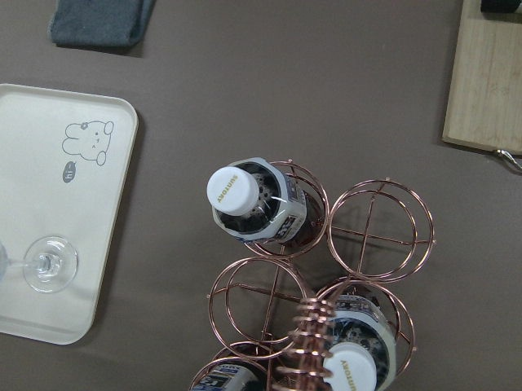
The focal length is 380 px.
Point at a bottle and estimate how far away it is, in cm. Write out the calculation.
Location: (259, 205)
Endpoints: (240, 239), (284, 174)
Apparent size = √((284 − 240)² + (239 − 174)²) = 78 px
Actual size ≈ 6.6 cm
Distance = focal length × actual size ÷ apparent size = 380 × 6.6 ÷ 78 = 32.2 cm
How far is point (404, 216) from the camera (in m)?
0.448
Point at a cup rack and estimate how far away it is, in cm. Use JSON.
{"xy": [298, 346], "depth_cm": 29.1}
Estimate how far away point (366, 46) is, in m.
0.487
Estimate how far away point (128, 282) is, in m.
0.457
